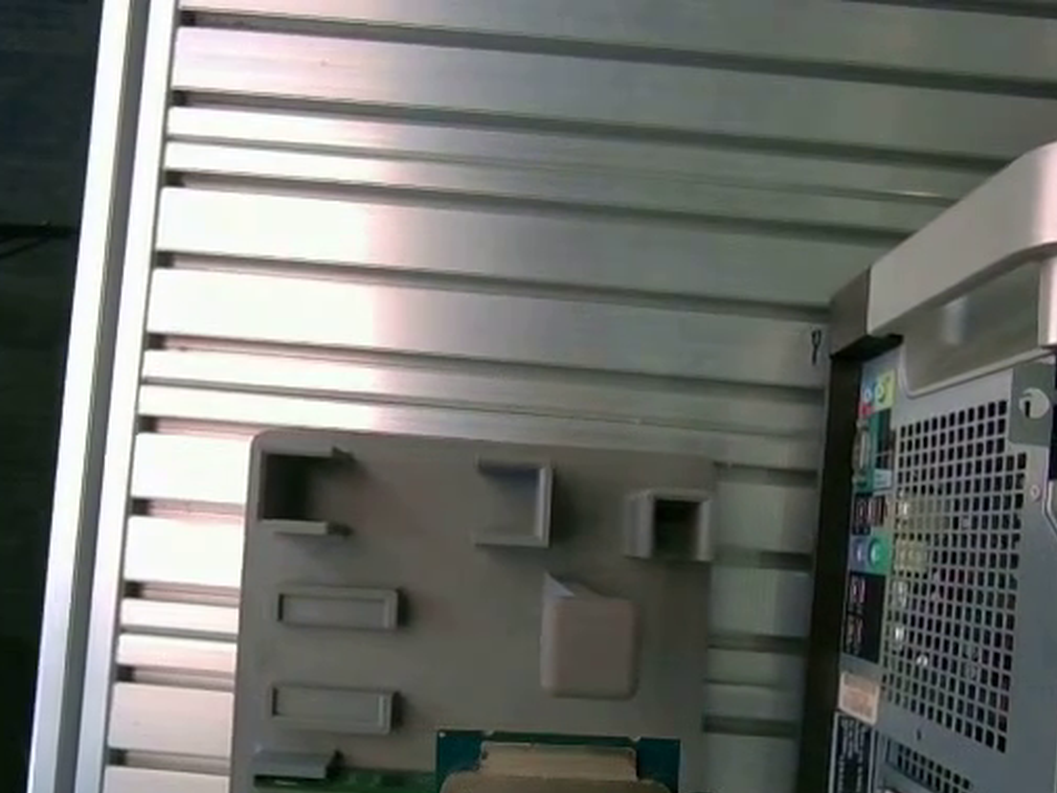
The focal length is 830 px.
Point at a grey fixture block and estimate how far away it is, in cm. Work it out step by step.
Location: (587, 643)
Endpoints: (589, 591), (589, 695)
Size in pixels = 695 − 591 = 104 px
Actual size ≈ 3.1 cm
Depth = focal length × actual size / size in pixels = 830 × 3.1 / 104 = 24.7 cm
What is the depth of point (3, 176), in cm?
128.5
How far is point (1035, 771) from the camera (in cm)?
23.3
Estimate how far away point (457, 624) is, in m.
0.39
